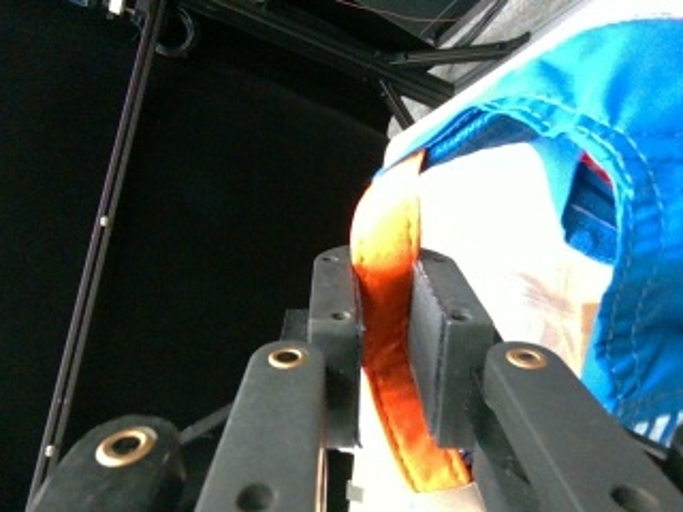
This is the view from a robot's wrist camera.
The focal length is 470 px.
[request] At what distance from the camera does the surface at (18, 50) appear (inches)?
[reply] 44.7 inches.
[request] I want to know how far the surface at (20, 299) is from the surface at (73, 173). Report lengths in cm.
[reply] ~32.7 centimeters
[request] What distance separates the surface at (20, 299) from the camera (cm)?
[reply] The camera is 105.6 centimeters from the surface at (20, 299).
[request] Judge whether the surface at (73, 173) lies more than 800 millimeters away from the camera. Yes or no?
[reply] yes
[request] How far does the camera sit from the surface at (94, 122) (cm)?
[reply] 119.6 centimeters from the camera.
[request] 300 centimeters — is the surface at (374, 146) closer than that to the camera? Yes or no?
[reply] yes
